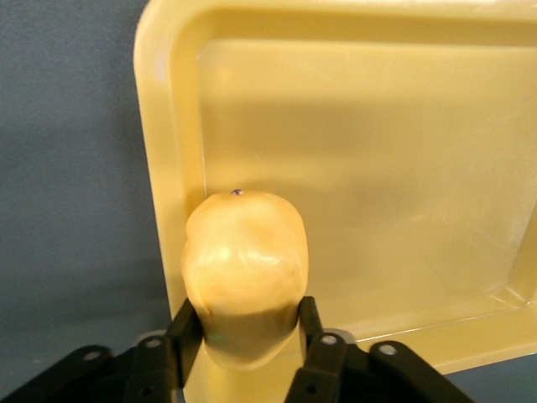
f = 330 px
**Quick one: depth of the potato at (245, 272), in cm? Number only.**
13.0

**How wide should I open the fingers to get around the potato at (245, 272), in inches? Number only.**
2.1

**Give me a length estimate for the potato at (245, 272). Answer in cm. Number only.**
8.2

